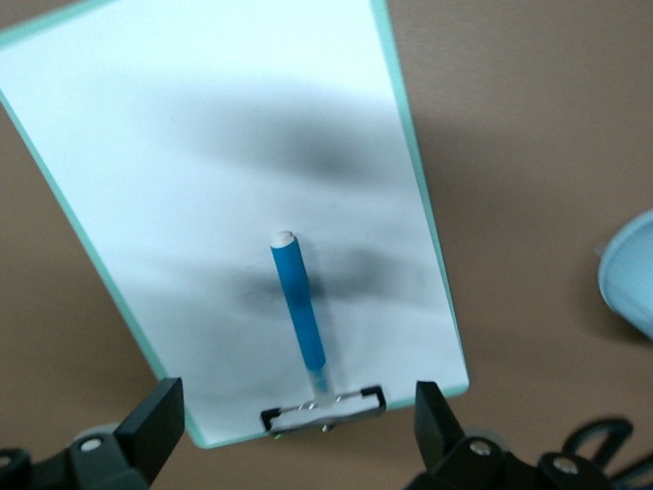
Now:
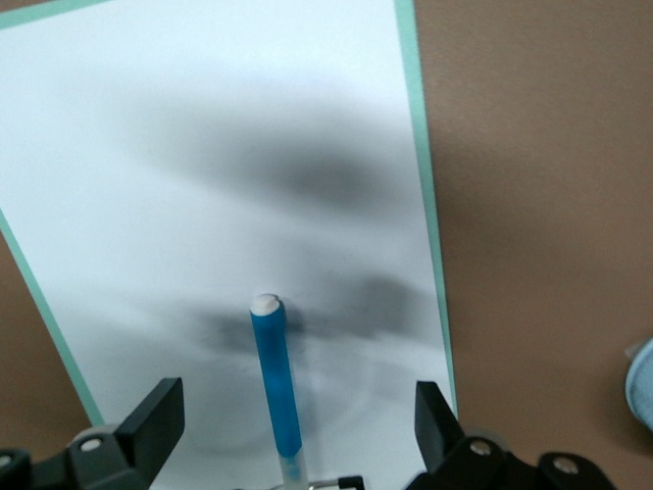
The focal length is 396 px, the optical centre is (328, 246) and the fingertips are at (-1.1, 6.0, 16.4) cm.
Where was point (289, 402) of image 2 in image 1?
[311, 325]
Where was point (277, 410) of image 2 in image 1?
[302, 332]
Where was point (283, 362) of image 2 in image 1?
[303, 291]
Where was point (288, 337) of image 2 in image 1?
[304, 267]
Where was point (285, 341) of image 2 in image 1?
[302, 270]
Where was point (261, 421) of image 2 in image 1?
[291, 349]
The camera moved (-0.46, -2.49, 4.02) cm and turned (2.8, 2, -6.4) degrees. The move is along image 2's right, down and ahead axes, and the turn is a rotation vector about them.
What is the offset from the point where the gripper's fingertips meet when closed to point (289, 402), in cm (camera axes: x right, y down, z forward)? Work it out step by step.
Match in image 1: (311, 325)
Lens distortion: small
Without the rotation = (311, 325) rotated by (-2.8, -2, 6.4) degrees = (287, 342)
Parallax in y = 342 - 402 = -60 px
Pixels from centre = 342 - 246 = 96 px
Depth = (focal length * move down - pixels from centre * move ahead) / parallax = (396 * (-2.49) - 96 * 4.02) / (-60) = (-986.04 - 385.92) / (-60) = -1371.96 / (-60) = 22.9 cm
Right of the camera = (x - centre x) * depth / focal length = (289 - 328) * 22.9 / 396 = -2.3 cm
Down from the camera = (y - centre y) * depth / focal length = (402 - 246) * 22.9 / 396 = 9.0 cm
Offset = (right, down, depth) - fingertips = (-2.3, 9.0, 22.9) - (-1.1, 6.0, 16.4) = (-1.2, 3.0, 6.5) cm
Would the fingertips close on that exact spot? no
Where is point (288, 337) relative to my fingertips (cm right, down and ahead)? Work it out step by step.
Match in image 1: (304, 267)
Lens distortion: small
Without the rotation = (304, 267) rotated by (-2.8, -2, 6.4) degrees = (287, 283)
Parallax in y = 283 - 337 = -54 px
Pixels from centre = 283 - 246 = 37 px
Depth = (focal length * move down - pixels from centre * move ahead) / parallax = (396 * (-2.49) - 37 * 4.02) / (-54) = (-986.04 - 148.74) / (-54) = -1134.78 / (-54) = 21.0 cm
Right of the camera = (x - centre x) * depth / focal length = (288 - 328) * 21.0 / 396 = -2.1 cm
Down from the camera = (y - centre y) * depth / focal length = (337 - 246) * 21.0 / 396 = 4.8 cm
Offset = (right, down, depth) - fingertips = (-2.1, 4.8, 21.0) - (-1.1, 6.0, 16.4) = (-1.0, -1.2, 4.6) cm
Would the fingertips close on that exact spot? no
